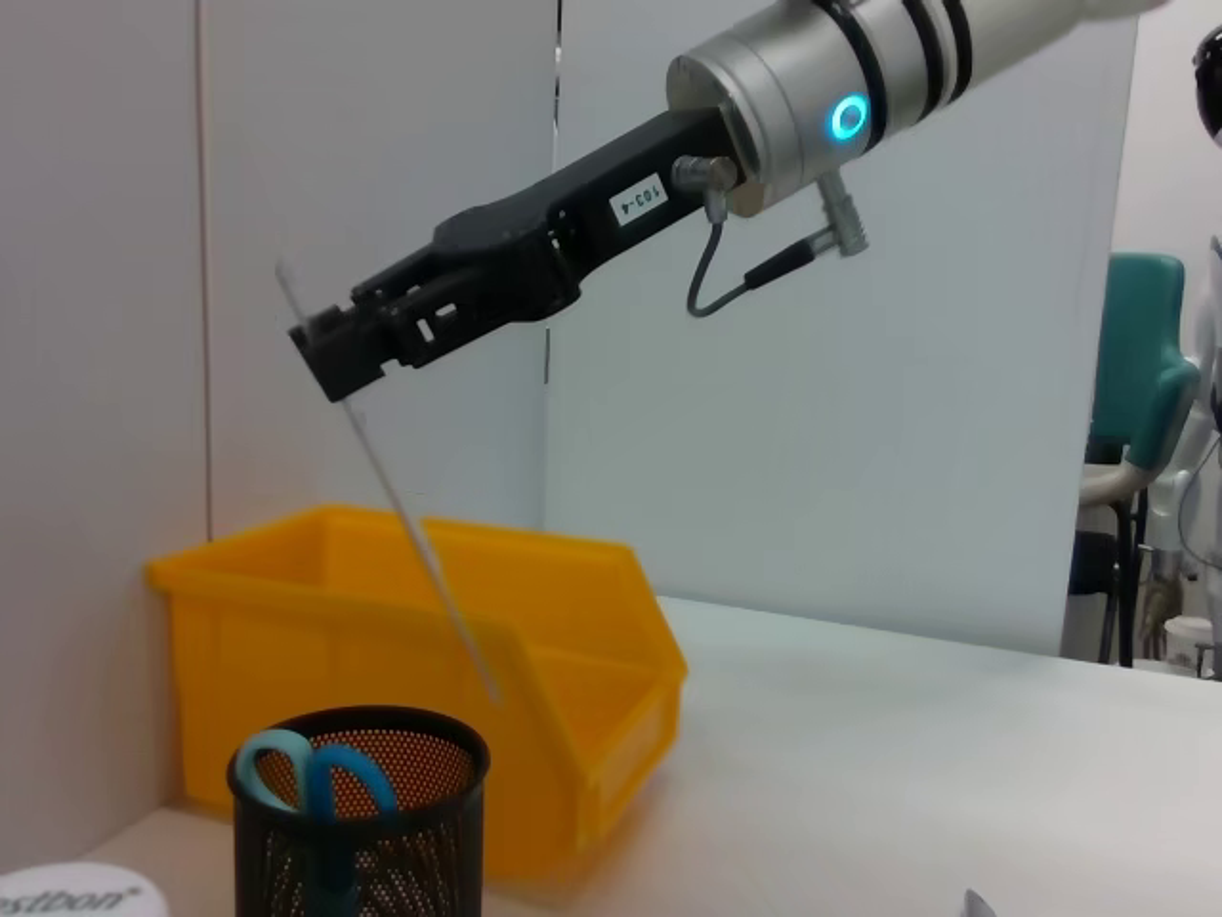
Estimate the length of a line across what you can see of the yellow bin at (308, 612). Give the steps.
True span ≈ 23.9 cm
Edges: (173, 659), (677, 728)
Span in the image = √((677 - 173)² + (728 - 659)²) = 509 px
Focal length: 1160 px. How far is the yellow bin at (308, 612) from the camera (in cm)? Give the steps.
Distance from the camera = focal length · true span / span in the image = 1160 · 23.9 / 509 = 54.5 cm
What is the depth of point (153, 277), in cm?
51.2
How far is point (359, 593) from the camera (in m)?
0.64
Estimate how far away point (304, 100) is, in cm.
59.7
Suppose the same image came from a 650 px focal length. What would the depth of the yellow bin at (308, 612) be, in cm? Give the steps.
Distance from the camera = focal length · true span / span in the image = 650 · 23.9 / 509 = 30.5 cm
